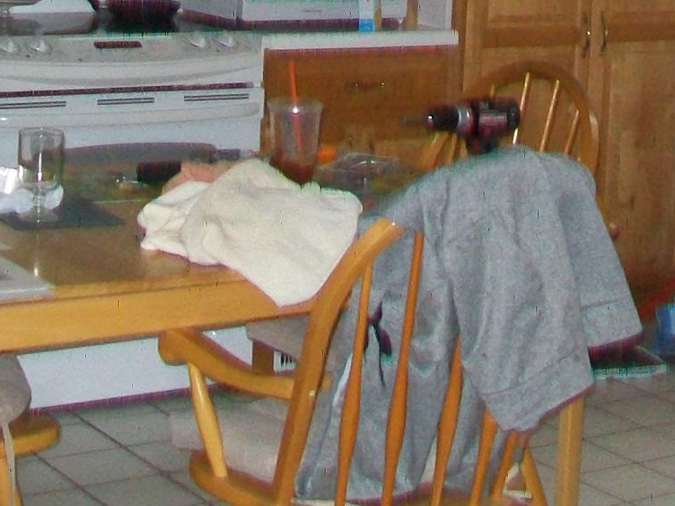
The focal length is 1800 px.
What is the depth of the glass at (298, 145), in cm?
357.8
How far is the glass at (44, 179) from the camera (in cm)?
322.8
